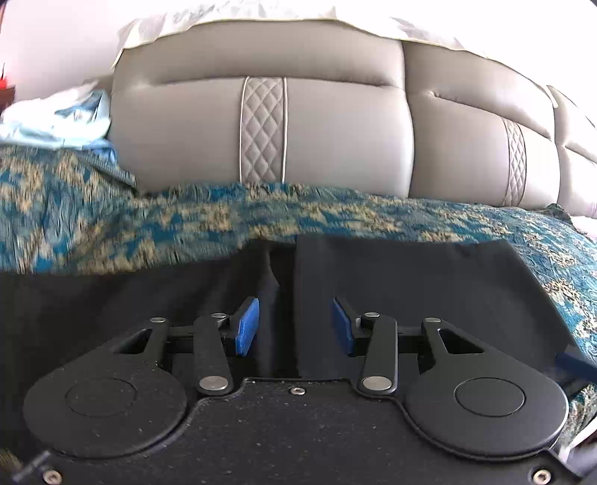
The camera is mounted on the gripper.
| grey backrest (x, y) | (x=328, y=142) |
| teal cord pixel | not in frame |
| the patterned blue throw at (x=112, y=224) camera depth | 37.9 cm |
